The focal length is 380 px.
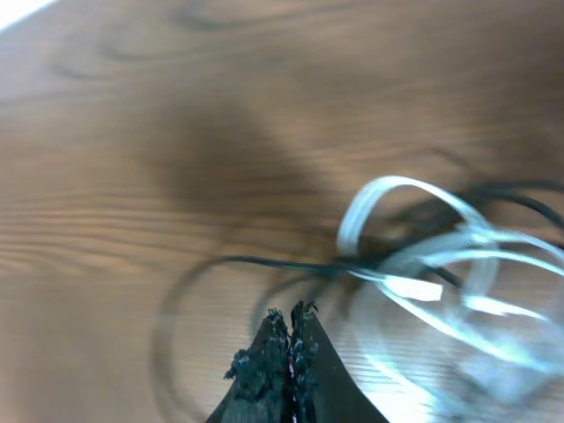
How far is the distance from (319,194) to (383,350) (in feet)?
0.390

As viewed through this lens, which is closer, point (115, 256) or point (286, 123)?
point (286, 123)

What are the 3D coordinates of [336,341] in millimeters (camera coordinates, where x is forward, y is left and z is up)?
(273, -39, -93)

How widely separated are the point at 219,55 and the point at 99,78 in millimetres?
165

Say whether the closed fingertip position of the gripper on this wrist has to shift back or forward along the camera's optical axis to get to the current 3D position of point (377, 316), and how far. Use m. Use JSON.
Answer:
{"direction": "forward", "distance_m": 0.167}

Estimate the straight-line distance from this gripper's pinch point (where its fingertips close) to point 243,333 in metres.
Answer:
0.224

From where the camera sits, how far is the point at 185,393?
328 mm

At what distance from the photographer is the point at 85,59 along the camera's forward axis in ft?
1.438

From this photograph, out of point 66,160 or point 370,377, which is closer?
point 370,377

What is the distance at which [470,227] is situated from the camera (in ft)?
0.794

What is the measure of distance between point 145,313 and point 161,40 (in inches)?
10.68

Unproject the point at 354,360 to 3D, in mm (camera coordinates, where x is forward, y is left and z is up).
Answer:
(266, -50, -104)

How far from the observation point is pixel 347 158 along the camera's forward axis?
28.3 cm

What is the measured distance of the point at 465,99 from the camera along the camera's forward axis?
0.251m

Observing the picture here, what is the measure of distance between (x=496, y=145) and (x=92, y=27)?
1.452 feet

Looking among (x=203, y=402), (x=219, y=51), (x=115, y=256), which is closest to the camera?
(x=203, y=402)

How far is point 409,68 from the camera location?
10.60 inches

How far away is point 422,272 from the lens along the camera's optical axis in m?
0.252

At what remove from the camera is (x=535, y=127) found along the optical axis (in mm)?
232

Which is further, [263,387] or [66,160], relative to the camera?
[66,160]

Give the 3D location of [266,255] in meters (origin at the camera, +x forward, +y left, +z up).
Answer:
(0.305, 0.013, -0.035)

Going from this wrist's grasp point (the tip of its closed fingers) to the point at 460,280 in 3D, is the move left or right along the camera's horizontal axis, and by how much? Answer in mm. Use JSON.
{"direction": "right", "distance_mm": 114}

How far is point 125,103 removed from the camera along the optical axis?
0.399 metres

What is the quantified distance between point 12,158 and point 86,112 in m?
0.148

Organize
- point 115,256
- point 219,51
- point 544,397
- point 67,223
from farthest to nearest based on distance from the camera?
point 67,223, point 115,256, point 219,51, point 544,397

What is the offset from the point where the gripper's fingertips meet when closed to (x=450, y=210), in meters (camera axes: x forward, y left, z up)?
(0.153, -0.111, 0.035)

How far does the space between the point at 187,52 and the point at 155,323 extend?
10.22 inches
